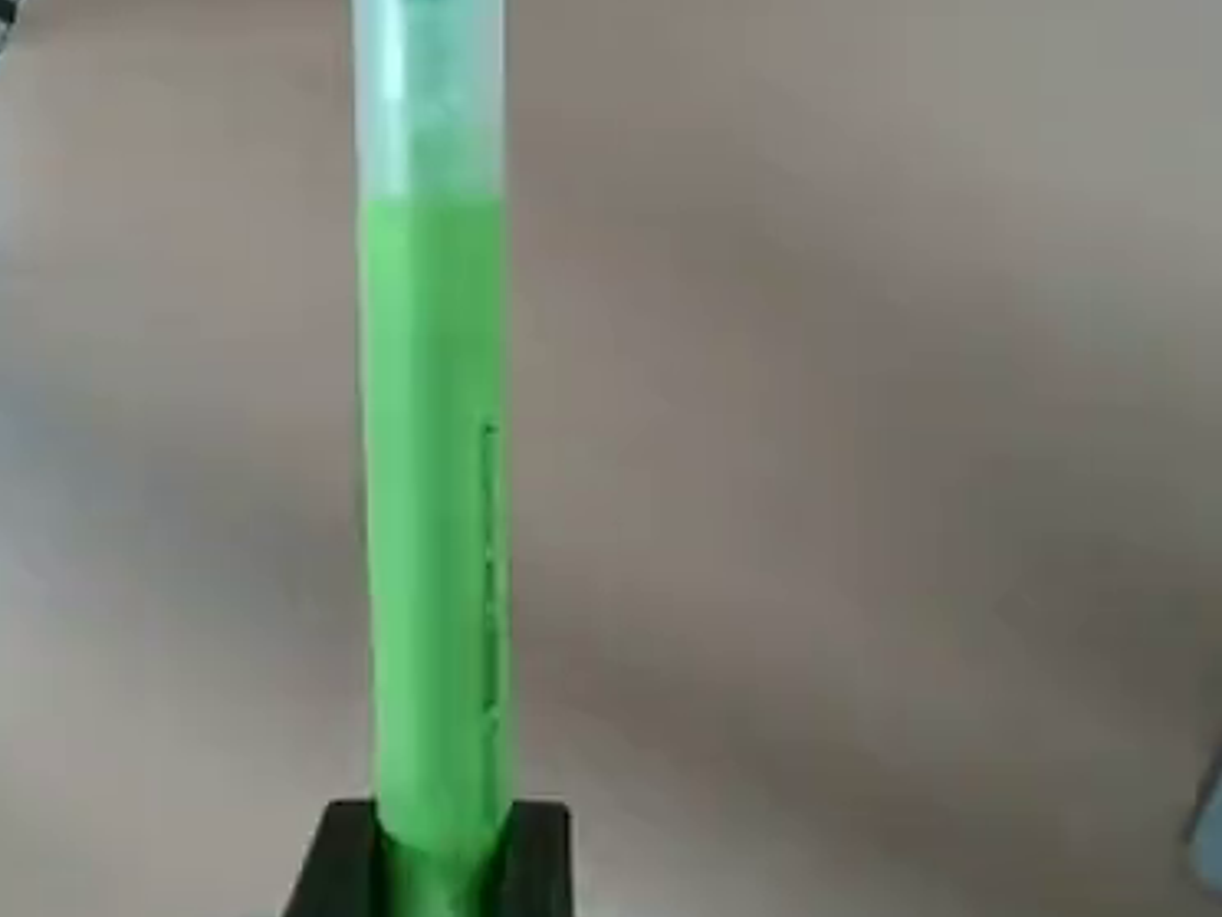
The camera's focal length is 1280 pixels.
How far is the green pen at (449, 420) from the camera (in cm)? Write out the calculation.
Real size ≈ 1.4 cm
Endpoints: (361, 420), (499, 420)
Apparent size = 499 - 361 = 138 px
Depth = focal length × real size / apparent size = 1280 × 1.4 / 138 = 13.0 cm
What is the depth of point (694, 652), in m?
0.512
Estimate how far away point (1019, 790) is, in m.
0.489
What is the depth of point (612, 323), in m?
0.515
